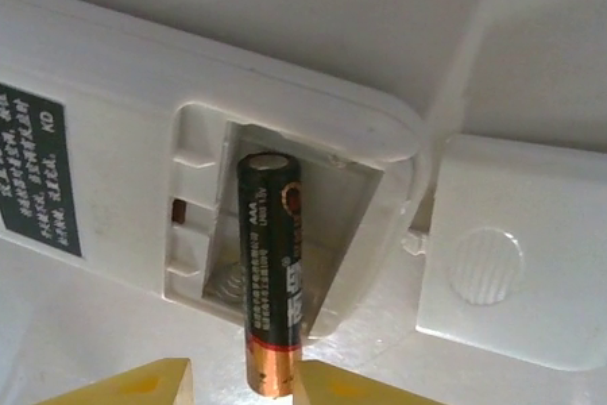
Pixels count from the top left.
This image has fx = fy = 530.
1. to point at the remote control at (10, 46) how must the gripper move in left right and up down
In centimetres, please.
left: 3.2, up: 5.8
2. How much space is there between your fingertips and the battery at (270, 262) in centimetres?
2.6
